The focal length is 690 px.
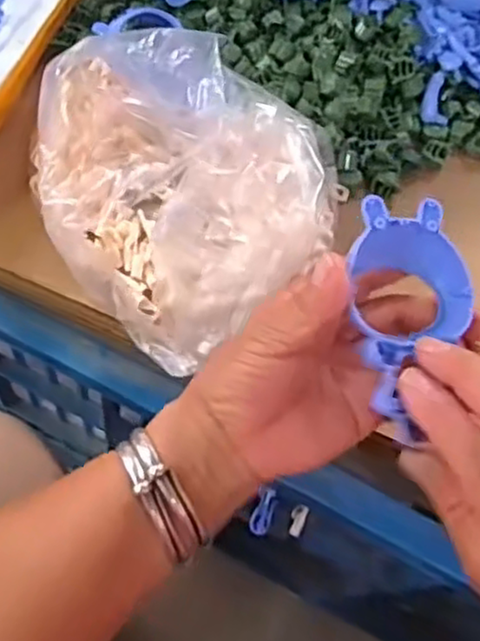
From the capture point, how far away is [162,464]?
33.0cm

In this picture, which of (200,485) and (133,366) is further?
(133,366)

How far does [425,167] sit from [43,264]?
262 mm

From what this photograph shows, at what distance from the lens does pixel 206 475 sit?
334 mm

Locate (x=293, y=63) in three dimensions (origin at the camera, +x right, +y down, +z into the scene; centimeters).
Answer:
(3.9, -18.1, 46.8)

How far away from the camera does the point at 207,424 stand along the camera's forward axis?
0.329m

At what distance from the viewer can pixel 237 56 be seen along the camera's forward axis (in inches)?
18.40

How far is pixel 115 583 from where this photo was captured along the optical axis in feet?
1.071

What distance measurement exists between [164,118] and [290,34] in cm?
19.8

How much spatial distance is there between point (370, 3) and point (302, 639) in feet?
2.035

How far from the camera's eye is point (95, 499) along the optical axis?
32.7 centimetres

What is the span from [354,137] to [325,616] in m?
0.531

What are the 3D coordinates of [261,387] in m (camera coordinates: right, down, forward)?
(0.008, 0.028, 0.321)

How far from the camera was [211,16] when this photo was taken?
478 mm

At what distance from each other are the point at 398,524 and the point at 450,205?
0.202 metres

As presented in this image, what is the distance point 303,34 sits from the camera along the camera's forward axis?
48.7 cm

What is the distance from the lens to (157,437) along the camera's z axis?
340 millimetres

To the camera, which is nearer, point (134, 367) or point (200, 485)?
point (200, 485)

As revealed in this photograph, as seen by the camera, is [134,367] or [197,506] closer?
[197,506]

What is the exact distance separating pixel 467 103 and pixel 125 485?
13.81 inches

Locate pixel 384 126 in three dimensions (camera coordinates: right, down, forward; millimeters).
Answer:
(99, -135, 472)
